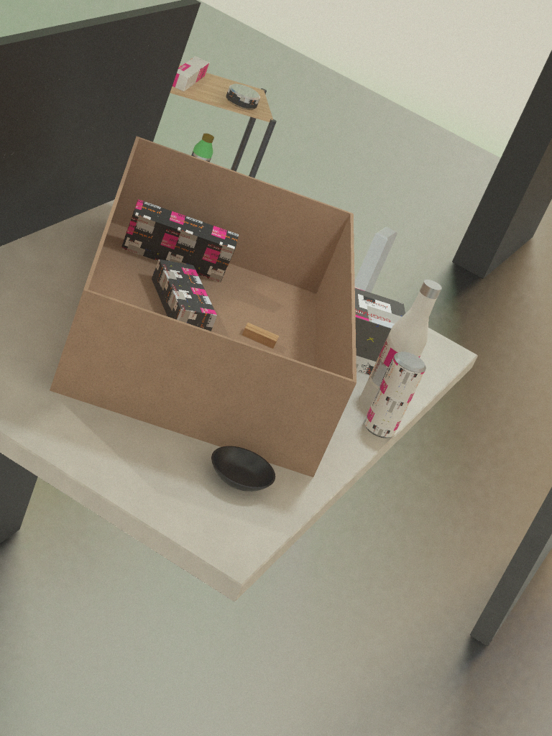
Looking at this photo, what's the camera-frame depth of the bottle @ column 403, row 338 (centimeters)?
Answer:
232
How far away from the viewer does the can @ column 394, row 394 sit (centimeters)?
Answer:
228
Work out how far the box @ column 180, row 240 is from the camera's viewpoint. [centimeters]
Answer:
251
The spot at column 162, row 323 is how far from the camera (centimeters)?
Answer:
204
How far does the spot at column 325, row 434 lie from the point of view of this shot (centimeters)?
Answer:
211
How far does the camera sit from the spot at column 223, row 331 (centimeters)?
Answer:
242
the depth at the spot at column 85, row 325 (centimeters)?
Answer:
204
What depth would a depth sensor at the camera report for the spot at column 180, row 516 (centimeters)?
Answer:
196
